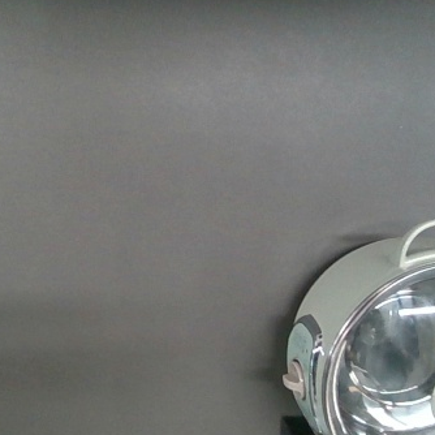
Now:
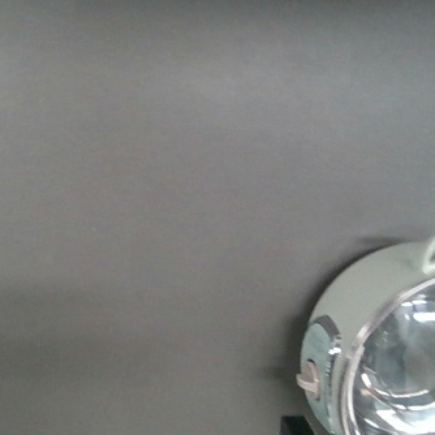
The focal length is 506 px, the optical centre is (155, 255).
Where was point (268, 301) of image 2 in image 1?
[253, 303]
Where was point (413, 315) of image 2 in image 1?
[398, 311]
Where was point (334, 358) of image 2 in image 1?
[316, 357]
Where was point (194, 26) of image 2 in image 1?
[165, 35]
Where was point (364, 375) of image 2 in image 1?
[351, 373]
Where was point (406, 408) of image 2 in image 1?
[394, 404]
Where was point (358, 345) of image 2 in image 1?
[340, 343]
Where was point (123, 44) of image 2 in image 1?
[95, 56]
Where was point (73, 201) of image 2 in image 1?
[54, 212]
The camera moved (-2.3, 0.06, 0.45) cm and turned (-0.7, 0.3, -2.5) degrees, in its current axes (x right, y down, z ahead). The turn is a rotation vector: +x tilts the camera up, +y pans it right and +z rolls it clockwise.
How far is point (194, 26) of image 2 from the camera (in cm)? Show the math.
Match in image 1: (165, 35)
Lens distortion: small
With the camera's turn undone = (165, 35) rotated by (0.7, -0.3, 2.5) degrees = (172, 28)
Disparity in x = 172 - 194 = -22 px
Pixels from centre = 172 - 155 = 17 px
Depth = (focal length × move right - pixels from centre × move ahead) / disparity = (506 × (-2.3) - 17 × 0.45) / (-22) = (-1163.8 - 7.65) / (-22) = -1171.45 / (-22) = 53.2 cm
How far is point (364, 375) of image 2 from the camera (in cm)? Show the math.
Match in image 1: (351, 373)
Lens distortion: small
With the camera's turn undone = (351, 373) rotated by (0.7, -0.3, 2.5) degrees = (342, 375)
Disparity in x = 342 - 364 = -22 px
Pixels from centre = 342 - 155 = 187 px
Depth = (focal length × move right - pixels from centre × move ahead) / disparity = (506 × (-2.3) - 187 × 0.45) / (-22) = (-1163.8 - 84.15) / (-22) = -1247.95 / (-22) = 56.7 cm
